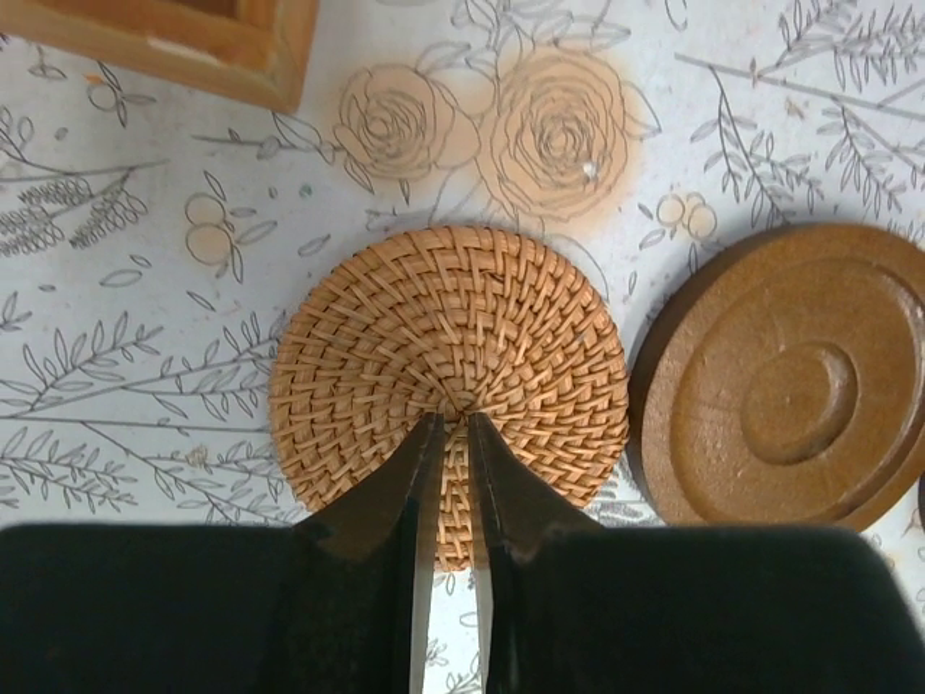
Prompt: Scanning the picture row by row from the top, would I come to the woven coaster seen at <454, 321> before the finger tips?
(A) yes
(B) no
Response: A

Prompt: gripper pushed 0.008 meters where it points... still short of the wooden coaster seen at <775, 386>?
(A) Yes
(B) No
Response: A

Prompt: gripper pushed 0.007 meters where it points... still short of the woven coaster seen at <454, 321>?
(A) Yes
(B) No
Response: A

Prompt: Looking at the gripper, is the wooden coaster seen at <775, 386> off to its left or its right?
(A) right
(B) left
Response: A

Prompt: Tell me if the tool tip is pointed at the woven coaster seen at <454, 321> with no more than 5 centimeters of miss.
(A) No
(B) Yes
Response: B

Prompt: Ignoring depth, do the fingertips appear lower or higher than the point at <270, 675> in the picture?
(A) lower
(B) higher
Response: B

